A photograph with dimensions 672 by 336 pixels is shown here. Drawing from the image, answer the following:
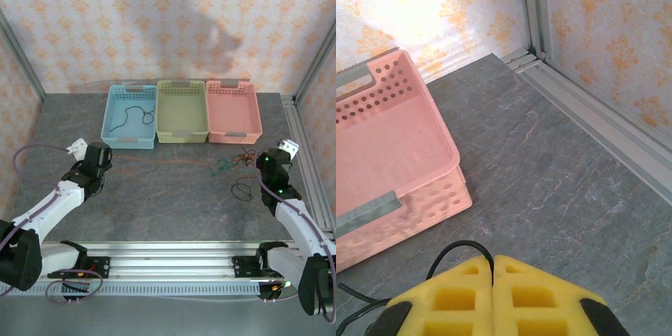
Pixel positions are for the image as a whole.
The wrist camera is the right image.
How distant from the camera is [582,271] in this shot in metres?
0.24

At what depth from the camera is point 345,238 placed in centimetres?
24.4

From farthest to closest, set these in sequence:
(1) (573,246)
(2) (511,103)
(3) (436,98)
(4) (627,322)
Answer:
(3) (436,98) > (2) (511,103) > (1) (573,246) > (4) (627,322)

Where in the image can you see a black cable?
(462, 243)

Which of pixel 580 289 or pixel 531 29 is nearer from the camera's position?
pixel 580 289

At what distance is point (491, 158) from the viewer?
0.35 meters

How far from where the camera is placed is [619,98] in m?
0.42

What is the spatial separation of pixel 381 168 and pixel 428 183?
165mm

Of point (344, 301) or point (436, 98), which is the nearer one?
point (344, 301)

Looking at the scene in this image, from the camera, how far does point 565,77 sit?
47.3cm

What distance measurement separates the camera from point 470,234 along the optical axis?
288mm

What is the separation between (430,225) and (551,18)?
41.5 cm

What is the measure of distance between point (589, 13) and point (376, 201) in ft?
1.25

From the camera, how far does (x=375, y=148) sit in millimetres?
403

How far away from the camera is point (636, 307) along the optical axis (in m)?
0.22

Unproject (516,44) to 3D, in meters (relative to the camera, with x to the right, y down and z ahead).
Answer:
(0.024, -0.244, 0.539)

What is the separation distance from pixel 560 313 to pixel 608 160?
279 millimetres

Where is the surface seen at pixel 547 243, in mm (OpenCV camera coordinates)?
(42, 73, 267)
